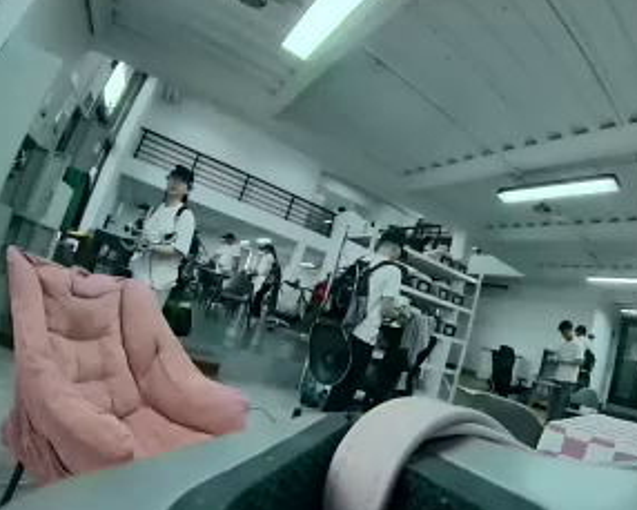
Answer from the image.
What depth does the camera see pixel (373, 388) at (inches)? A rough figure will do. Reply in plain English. Pixel (373, 388) lies at roughly 109 inches from the camera.
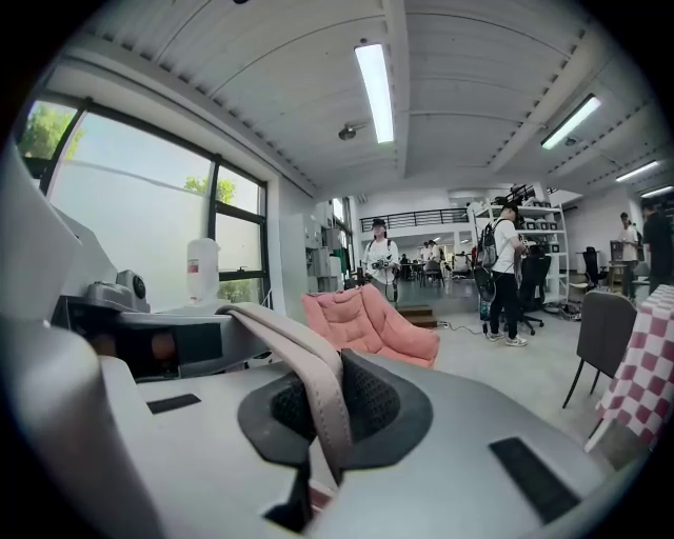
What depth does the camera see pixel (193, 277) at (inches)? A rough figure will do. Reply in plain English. Pixel (193, 277) lies at roughly 38 inches from the camera.
